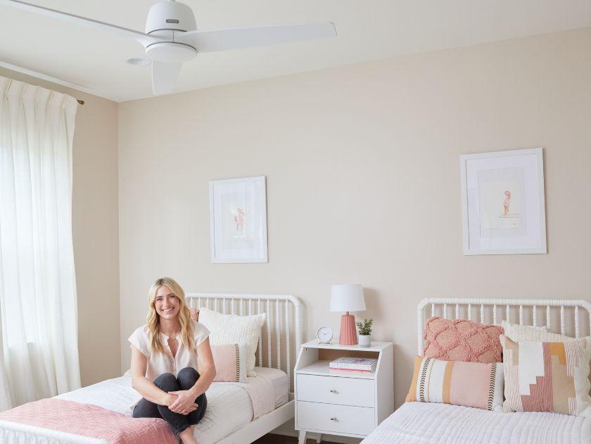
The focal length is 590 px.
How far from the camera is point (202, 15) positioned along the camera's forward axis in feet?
10.4

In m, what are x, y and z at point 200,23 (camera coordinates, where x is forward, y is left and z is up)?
(3.27, 0.52, 1.09)

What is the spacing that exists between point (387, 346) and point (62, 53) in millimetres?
2790

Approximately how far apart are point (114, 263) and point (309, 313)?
176 centimetres

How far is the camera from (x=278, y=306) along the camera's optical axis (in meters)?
4.26

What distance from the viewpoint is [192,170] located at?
463 cm

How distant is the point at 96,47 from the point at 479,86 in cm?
240

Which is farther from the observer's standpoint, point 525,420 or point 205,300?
point 205,300

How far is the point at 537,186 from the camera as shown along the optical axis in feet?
11.7

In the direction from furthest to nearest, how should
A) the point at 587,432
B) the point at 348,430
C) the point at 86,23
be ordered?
the point at 348,430 > the point at 587,432 > the point at 86,23

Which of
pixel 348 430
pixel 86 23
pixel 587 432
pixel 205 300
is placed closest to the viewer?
pixel 86 23

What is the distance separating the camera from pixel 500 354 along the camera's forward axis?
328 centimetres

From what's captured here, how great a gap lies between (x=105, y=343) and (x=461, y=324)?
2823 millimetres

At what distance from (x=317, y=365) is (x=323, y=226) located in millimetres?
950

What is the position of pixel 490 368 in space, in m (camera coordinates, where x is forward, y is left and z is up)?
(3.15, -1.04, -0.78)

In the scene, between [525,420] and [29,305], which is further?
[29,305]

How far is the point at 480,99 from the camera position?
373 centimetres

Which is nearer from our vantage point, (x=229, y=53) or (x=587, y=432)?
(x=587, y=432)

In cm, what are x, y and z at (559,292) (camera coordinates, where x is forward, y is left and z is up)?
(349, -155, -42)

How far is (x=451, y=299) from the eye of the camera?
12.1ft

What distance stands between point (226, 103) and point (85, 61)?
3.48 ft

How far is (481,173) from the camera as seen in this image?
3.69m

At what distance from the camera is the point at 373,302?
3969 mm
